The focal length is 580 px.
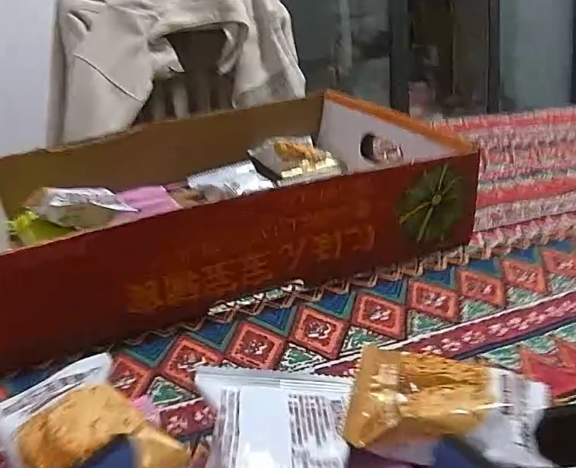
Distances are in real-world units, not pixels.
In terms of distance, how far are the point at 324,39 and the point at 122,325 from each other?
2.091m

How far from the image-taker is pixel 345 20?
2212 millimetres

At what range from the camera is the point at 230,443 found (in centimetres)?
17.4

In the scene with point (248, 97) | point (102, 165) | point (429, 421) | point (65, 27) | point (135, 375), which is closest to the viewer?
point (429, 421)

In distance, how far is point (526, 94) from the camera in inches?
98.01

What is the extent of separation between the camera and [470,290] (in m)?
0.337

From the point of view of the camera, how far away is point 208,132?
519 millimetres

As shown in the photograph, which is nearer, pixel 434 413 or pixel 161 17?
pixel 434 413

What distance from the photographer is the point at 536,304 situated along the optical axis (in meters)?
0.317

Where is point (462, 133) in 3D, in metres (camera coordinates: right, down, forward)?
(0.204, -0.121, 0.658)

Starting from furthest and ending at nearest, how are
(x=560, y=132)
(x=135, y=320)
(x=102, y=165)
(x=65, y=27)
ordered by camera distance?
1. (x=65, y=27)
2. (x=560, y=132)
3. (x=102, y=165)
4. (x=135, y=320)

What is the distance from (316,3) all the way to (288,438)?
2215mm

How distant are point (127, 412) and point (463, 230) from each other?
26.5 cm

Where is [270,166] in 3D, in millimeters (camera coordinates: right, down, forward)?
(-16, -61, 520)

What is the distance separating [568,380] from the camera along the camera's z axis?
253mm

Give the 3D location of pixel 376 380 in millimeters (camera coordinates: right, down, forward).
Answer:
(34, 55, 213)

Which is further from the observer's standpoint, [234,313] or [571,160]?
[571,160]

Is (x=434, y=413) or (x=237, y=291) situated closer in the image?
(x=434, y=413)

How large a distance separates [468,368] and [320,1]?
218.7cm

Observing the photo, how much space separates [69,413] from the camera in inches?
7.93

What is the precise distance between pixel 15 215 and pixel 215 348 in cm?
27.0

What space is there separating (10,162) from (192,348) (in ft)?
0.896

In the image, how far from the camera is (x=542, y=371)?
262 millimetres
